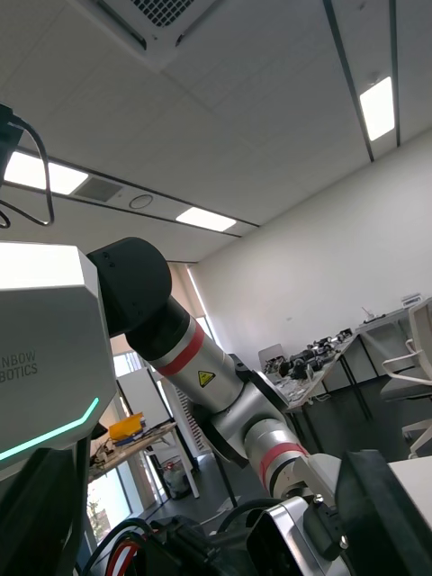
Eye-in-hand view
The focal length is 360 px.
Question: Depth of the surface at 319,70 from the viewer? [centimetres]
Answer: Maybe 245 centimetres.

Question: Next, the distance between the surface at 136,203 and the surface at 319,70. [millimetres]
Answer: Straight line: 1809 millimetres.

